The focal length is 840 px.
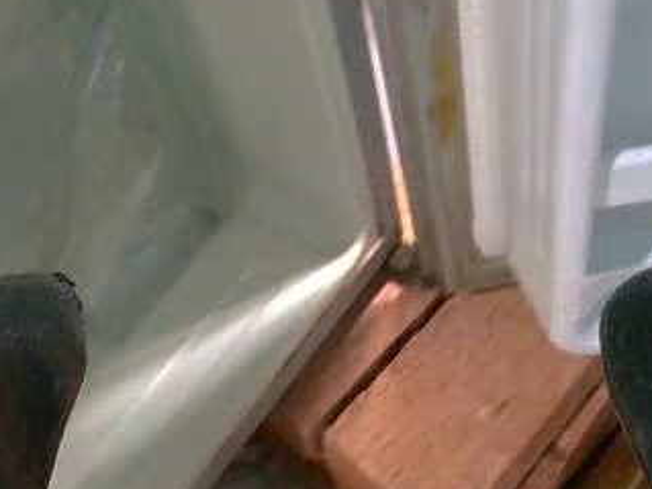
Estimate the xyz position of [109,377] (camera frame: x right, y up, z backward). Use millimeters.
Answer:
(-112, -68, -418)

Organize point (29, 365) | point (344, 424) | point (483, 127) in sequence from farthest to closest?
1. point (344, 424)
2. point (483, 127)
3. point (29, 365)

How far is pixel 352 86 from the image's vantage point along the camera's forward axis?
0.365 metres

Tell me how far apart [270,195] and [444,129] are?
14.3 centimetres

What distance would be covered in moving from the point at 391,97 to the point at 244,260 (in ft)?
0.474

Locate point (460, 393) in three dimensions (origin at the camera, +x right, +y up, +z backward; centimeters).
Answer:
(7.1, -7.9, -43.7)

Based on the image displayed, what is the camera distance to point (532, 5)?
9.42 inches

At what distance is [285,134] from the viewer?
0.428 metres

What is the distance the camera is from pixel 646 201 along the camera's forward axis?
0.954ft

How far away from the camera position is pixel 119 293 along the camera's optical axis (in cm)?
44.2

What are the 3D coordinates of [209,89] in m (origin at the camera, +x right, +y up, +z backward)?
(-0.061, 0.081, -0.431)

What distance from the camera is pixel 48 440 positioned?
85 millimetres

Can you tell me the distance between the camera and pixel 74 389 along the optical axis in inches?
3.69

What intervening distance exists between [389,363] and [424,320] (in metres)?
0.032

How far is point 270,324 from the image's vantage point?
435 millimetres

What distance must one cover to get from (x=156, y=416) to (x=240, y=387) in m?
0.044

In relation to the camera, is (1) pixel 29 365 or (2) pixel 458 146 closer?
(1) pixel 29 365

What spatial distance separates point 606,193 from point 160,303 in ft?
0.826

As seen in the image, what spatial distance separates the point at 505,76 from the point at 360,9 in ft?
0.233

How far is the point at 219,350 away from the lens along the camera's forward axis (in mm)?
426

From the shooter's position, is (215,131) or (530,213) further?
(215,131)

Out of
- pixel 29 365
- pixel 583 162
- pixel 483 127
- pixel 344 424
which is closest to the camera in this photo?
pixel 29 365

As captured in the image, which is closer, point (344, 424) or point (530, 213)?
point (530, 213)
